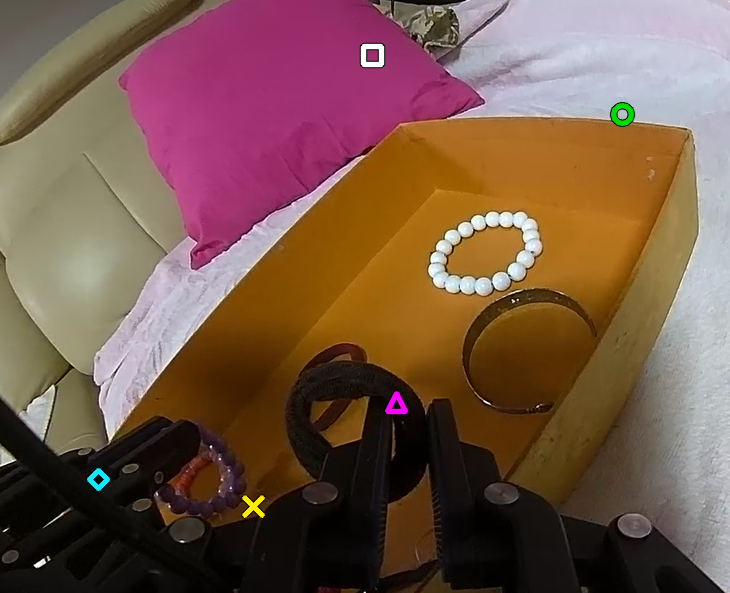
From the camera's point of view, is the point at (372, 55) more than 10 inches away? yes
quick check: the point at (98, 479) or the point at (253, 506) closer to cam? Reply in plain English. I'd say the point at (98, 479).
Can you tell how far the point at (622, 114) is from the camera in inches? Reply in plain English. Maybe 11.7 inches.
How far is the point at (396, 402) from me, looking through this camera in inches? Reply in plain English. It's roughly 4.6 inches from the lens.
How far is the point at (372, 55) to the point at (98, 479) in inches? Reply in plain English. About 19.7 inches.
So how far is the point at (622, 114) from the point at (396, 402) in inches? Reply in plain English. Approximately 13.0 inches.
